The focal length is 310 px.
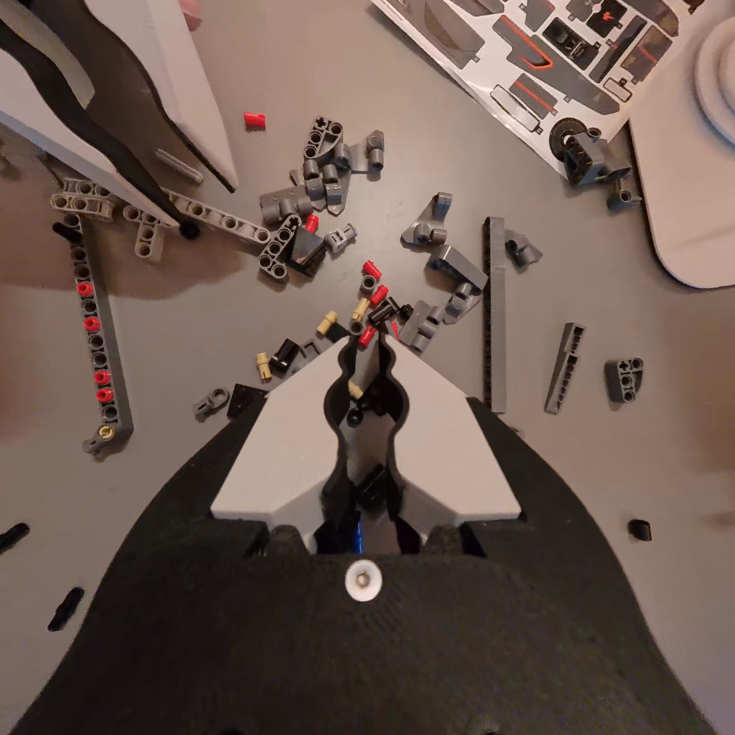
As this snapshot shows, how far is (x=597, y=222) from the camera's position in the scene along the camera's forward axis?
174 millimetres

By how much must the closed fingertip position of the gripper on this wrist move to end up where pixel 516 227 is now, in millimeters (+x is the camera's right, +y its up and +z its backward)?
(81, 61, -16)

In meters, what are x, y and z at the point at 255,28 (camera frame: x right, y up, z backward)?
(-0.058, 0.176, -0.160)

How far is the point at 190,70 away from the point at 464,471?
0.141 metres

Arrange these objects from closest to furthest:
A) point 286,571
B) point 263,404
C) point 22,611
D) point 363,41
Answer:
point 286,571 < point 263,404 < point 22,611 < point 363,41

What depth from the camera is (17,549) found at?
0.441 feet

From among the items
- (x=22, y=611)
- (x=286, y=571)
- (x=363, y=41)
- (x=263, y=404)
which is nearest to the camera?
(x=286, y=571)

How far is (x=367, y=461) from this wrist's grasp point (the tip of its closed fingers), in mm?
62

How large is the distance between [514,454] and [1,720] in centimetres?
23.5

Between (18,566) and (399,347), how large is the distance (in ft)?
0.623

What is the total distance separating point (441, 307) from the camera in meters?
0.161

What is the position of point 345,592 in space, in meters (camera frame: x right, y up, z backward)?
(-0.003, -0.035, -0.048)

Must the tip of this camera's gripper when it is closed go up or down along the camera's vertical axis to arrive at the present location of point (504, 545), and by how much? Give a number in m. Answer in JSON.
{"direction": "down", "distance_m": 0.048}

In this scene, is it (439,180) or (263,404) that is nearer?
(263,404)

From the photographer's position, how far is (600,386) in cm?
16.7

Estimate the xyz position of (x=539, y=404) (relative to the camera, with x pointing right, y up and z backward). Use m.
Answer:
(0.091, -0.020, -0.164)

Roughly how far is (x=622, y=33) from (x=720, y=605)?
1.060 ft

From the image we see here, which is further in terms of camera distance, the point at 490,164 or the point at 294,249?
the point at 490,164

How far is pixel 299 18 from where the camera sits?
0.163 meters

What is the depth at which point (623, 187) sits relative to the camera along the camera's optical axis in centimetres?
17.0

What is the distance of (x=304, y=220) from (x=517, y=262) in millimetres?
115

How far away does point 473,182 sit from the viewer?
168 mm

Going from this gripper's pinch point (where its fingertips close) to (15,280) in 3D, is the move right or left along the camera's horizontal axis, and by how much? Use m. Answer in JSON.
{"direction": "left", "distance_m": 0.162}

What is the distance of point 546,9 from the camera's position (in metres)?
0.176

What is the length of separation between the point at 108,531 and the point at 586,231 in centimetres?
28.4

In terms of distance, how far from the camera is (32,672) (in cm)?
13.2
